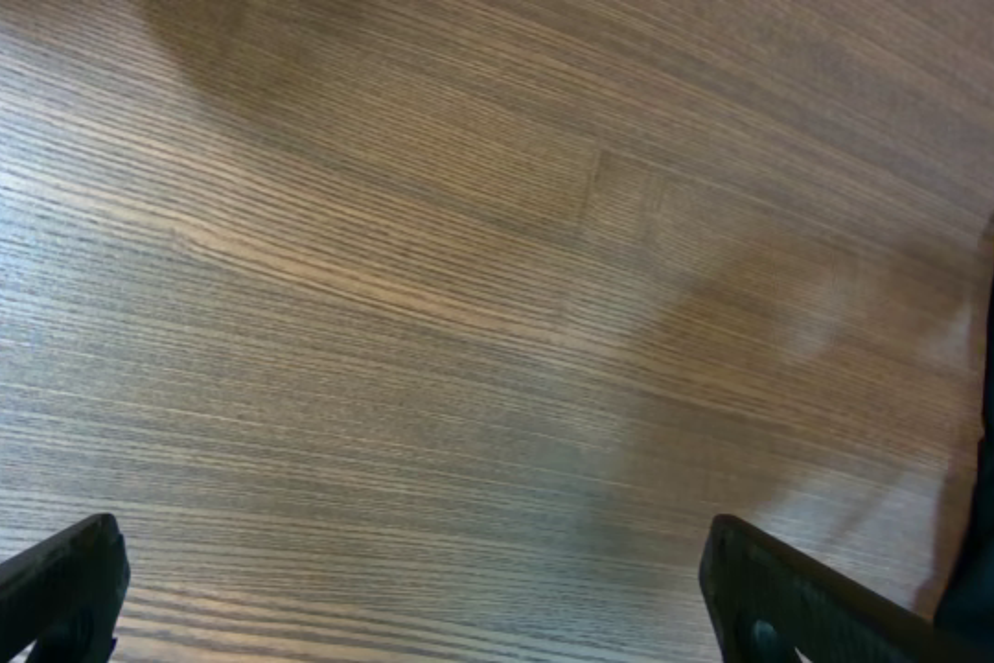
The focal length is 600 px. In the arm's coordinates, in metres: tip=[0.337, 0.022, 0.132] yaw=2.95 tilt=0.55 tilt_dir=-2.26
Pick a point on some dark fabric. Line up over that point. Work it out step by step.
Dark fabric: at (972, 610)
Where the gripper would land: (309, 425)
Offset right in the picture ≈ 0.383 m
Offset up in the picture ≈ -0.117 m
Picture right, in the arm's axes = (cos(yaw), sin(yaw)) = (cos(2.95), sin(2.95)) = (-0.982, 0.190)
Picture up, in the arm's axes = (-sin(yaw), cos(yaw)) = (-0.190, -0.982)
Move = offset right × picture right + offset up × picture up = 0.383 × (-0.982, 0.190) + (-0.117) × (-0.190, -0.982) = (-0.354, 0.188) m
Target = tip + move = (0.337, 0.022) + (-0.354, 0.188) = (-0.017, 0.210) m
Distance to move = √((-0.354)² + 0.188²) = 0.401 m
Lined up already (within 0.02 m)? 0.401 ≥ 0.02, so no
